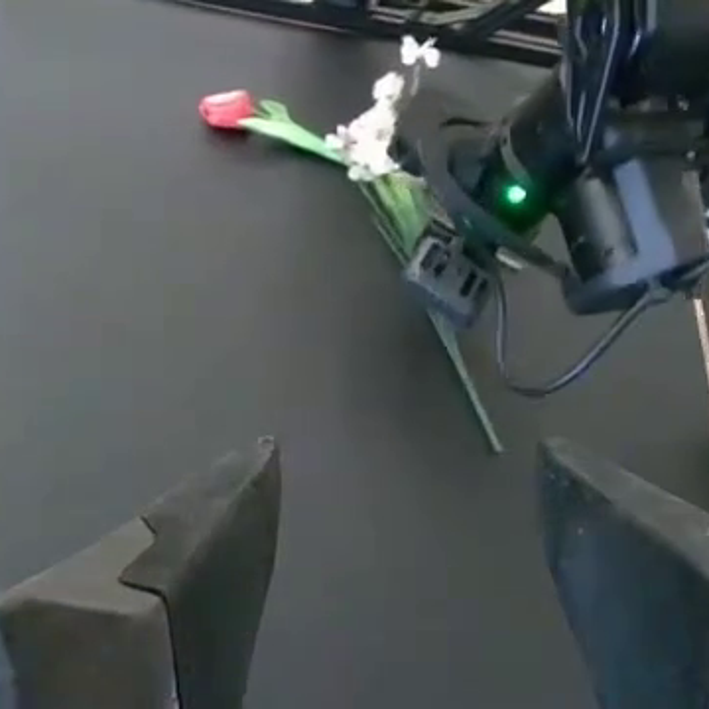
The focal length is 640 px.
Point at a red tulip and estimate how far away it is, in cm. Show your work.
Position in the image: (227, 107)
Edge pixels: (199, 109), (253, 109)
Span in the image = 253 − 199 = 54 px
Real span ≈ 4.7 cm
Distance from the camera = focal length × real span / span in the image = 640 × 4.7 / 54 = 55.7 cm
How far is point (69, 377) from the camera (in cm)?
45.3
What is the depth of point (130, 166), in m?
0.552
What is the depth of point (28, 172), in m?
0.535
